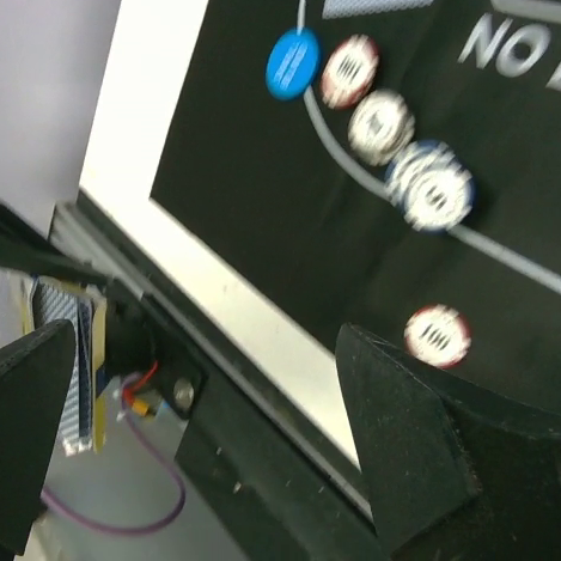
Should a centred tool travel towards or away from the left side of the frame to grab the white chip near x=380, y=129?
away from

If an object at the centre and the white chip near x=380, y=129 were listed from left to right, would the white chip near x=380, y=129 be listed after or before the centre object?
after

